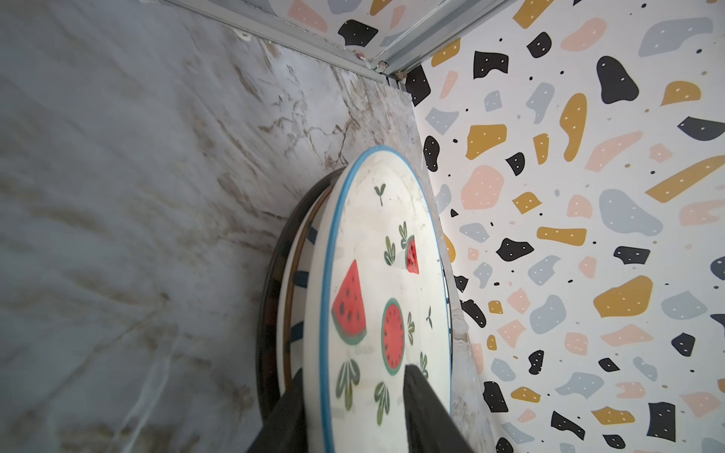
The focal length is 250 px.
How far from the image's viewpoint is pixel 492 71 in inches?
12.72

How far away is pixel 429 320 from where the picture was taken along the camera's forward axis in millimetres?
223

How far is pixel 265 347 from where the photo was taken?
0.112 meters

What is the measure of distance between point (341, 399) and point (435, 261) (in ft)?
0.541

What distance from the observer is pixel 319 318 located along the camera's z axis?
0.270 feet

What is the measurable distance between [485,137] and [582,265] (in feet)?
0.651

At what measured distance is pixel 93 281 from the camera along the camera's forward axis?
0.307ft

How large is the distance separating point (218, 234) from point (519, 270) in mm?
389

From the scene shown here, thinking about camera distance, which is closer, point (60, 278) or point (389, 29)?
point (60, 278)

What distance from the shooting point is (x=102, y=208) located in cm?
9.8

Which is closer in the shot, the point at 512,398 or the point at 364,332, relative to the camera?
the point at 364,332

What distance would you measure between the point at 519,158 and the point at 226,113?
1.125ft

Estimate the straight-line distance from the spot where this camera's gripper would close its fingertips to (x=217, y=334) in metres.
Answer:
0.073

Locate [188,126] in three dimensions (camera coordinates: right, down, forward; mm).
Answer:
(-85, -52, 127)

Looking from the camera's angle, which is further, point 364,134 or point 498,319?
point 498,319

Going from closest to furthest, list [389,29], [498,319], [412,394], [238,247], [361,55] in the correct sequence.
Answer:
1. [412,394]
2. [238,247]
3. [389,29]
4. [361,55]
5. [498,319]

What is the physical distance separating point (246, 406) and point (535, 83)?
0.408 meters

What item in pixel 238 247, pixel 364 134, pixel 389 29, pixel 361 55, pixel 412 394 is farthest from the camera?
pixel 361 55

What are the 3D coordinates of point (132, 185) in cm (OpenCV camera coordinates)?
(-9.5, -2.1, 10.7)

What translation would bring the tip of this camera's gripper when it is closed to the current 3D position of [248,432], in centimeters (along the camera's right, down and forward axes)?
(-5.4, 3.9, 3.2)

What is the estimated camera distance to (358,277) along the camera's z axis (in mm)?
142

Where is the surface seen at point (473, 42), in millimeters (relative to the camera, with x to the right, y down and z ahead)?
(149, -236, 326)

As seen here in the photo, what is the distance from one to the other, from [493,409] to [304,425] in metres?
0.506

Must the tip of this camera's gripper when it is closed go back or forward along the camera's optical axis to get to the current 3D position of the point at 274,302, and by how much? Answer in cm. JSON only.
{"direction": "forward", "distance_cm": 2.3}

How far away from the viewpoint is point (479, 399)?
387mm

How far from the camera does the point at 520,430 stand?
16.91 inches

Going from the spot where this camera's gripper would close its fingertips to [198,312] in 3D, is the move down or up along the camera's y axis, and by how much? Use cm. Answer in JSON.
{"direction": "up", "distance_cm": 1.9}
